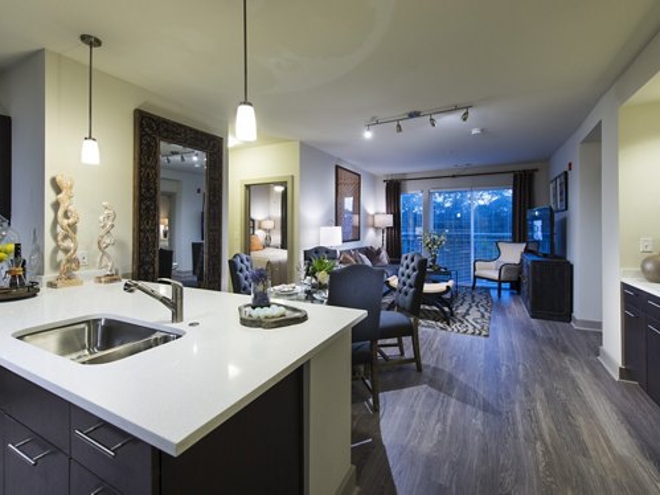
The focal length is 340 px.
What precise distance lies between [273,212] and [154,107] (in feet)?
12.2

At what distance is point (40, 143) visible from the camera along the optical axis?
8.11 ft

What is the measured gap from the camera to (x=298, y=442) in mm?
1268

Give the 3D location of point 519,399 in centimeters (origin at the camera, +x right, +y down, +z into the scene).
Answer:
(145, 116, 260)

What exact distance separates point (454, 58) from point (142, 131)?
108 inches

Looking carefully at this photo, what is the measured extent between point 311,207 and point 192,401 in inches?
185

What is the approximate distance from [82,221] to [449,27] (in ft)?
10.1

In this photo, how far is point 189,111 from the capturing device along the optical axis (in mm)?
3589

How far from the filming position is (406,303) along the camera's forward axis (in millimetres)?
3114

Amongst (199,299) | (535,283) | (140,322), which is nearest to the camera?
(140,322)

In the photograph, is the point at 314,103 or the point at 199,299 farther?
the point at 314,103

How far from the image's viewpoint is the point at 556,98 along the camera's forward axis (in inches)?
136

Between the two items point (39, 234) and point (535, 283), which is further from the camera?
point (535, 283)

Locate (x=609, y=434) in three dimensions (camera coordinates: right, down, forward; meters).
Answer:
(1.77, 1.19, 2.15)

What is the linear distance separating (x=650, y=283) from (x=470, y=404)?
1649mm

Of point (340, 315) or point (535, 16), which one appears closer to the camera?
point (340, 315)

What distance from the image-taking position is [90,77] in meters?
2.64

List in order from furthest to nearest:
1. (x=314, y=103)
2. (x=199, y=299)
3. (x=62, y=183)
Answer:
(x=314, y=103) > (x=62, y=183) > (x=199, y=299)

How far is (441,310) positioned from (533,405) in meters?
2.29

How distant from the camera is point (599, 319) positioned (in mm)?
4235

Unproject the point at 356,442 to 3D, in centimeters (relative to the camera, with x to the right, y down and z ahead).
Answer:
(16, 120, 207)

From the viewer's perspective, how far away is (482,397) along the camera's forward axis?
263cm

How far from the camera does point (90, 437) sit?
83 centimetres
